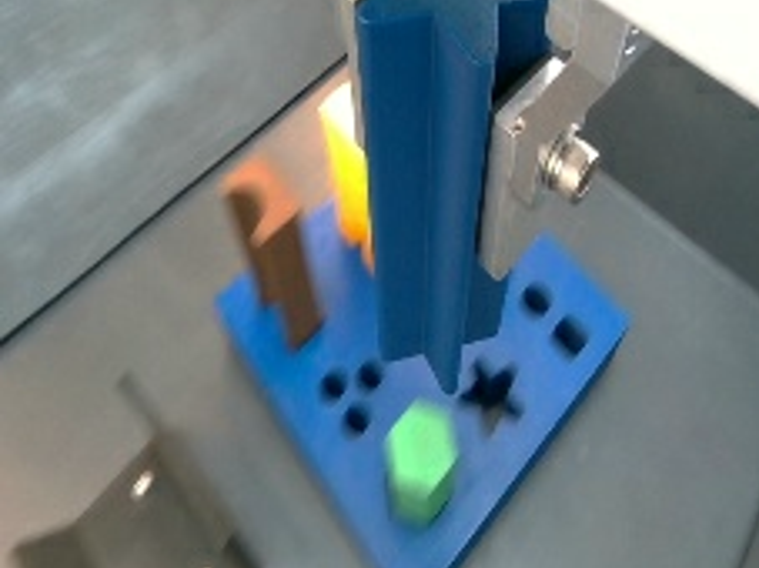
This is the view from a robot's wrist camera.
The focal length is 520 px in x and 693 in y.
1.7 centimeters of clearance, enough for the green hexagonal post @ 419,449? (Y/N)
N
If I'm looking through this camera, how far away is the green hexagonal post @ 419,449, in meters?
about 0.30 meters
